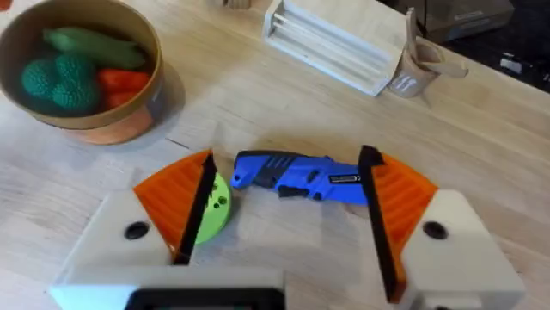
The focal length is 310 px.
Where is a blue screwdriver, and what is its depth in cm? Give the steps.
Position in the image: (300, 176)
Edge pixels: (298, 196), (303, 155)
Span in the image = √((303 − 298)² + (196 − 155)²) = 41 px
Real span ≈ 4.9 cm
Depth = focal length × real span ÷ span in the image = 310 × 4.9 ÷ 41 = 37.0 cm
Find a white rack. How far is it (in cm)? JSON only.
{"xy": [331, 43], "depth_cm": 44.2}
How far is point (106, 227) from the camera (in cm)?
11.8
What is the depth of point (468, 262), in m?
0.104
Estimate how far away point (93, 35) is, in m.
0.334
